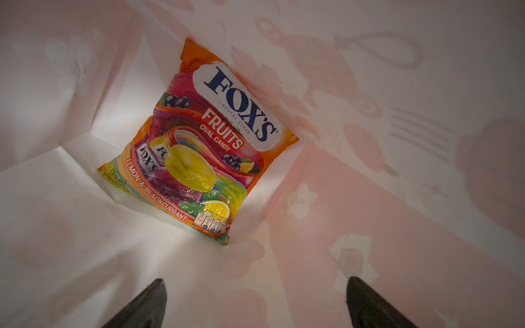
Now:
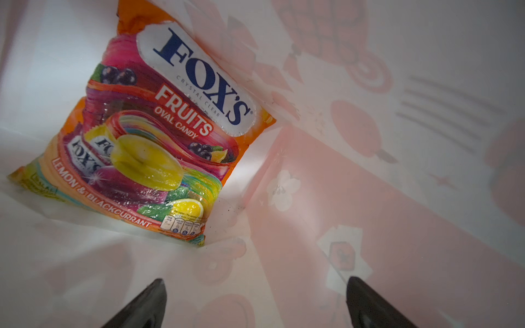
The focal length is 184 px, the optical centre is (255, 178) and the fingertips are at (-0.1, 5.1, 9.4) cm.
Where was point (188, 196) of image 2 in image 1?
[218, 198]
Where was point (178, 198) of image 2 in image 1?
[210, 199]
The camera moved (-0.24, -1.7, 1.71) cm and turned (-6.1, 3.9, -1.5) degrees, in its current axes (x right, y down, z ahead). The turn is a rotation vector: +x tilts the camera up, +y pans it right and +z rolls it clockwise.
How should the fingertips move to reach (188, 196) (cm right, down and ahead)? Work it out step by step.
Same point in image 1: (218, 198)
Lens distortion: small
With the camera's turn undone = (218, 198) rotated by (6.1, -3.9, 1.5) degrees = (205, 177)
Parallax in y = 177 - 196 = -19 px
Pixels from centre = 177 - 178 = -1 px
Depth = (focal length * move down - pixels from centre * move ahead) / parallax = (184 * (-1.7) - (-1) * 1.71) / (-19) = (-312.8 - (-1.71)) / (-19) = -311.09 / (-19) = 16.4 cm
Right of the camera ~ -6.0 cm
Down from the camera ~ 1.4 cm
Offset = (right, down, depth) - fingertips = (-6.0, 1.4, 16.4) - (-0.1, 5.1, 9.4) = (-5.9, -3.7, 7.0) cm
Between the fingers? no
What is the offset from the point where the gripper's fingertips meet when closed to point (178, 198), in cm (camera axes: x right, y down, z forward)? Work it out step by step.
Same point in image 1: (210, 199)
Lens distortion: small
With the camera's turn undone = (210, 199) rotated by (6.1, -3.9, 1.5) degrees = (197, 178)
Parallax in y = 178 - 198 = -20 px
Pixels from centre = 178 - 178 = 0 px
Depth = (focal length * move down - pixels from centre * move ahead) / parallax = (184 * (-1.7) - 0 * 1.71) / (-20) = (-312.8 - 0) / (-20) = -312.8 / (-20) = 15.6 cm
Right of the camera ~ -6.5 cm
Down from the camera ~ 1.5 cm
Offset = (right, down, depth) - fingertips = (-6.5, 1.5, 15.6) - (-0.1, 5.1, 9.4) = (-6.4, -3.6, 6.2) cm
Between the fingers? no
